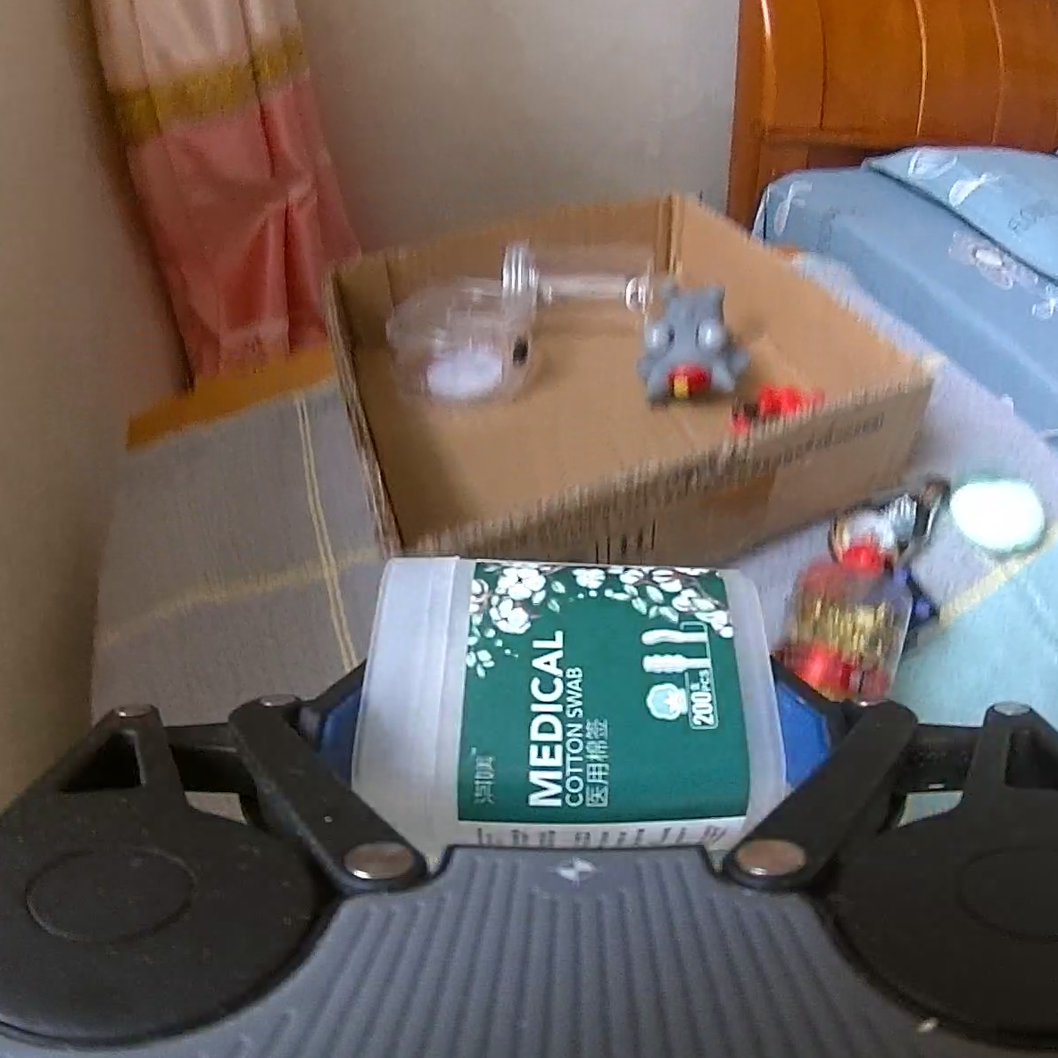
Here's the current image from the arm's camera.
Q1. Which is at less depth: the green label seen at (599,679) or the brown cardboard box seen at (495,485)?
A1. Should be the green label.

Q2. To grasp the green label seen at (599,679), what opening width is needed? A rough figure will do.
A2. Approximately 52 mm.

